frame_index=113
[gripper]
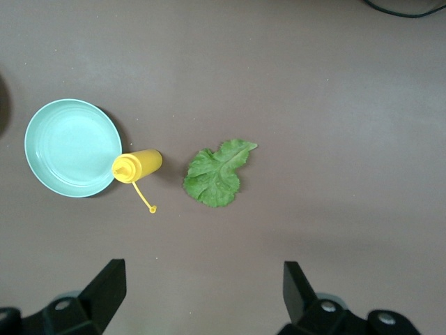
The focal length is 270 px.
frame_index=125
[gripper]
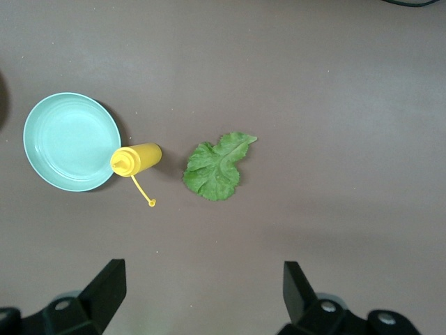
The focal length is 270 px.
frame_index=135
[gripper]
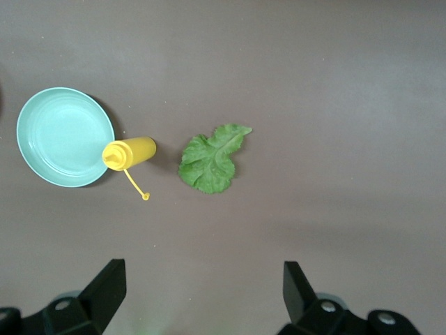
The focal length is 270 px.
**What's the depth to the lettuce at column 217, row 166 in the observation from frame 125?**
about 0.549 m

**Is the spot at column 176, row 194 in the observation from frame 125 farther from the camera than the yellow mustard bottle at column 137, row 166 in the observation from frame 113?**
yep

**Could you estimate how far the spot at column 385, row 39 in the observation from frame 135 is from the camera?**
about 0.502 m

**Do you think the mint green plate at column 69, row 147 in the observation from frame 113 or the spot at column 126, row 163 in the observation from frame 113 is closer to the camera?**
the spot at column 126, row 163 in the observation from frame 113

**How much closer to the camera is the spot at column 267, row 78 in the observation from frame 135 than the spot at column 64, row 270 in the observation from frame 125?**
0.091 m

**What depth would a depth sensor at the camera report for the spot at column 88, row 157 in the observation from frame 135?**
about 0.558 m

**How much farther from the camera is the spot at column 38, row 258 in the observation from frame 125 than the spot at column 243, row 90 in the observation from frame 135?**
0.083 m

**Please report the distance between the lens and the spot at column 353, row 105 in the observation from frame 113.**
about 0.536 m

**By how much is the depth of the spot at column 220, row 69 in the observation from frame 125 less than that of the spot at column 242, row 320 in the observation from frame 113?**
0.087 m

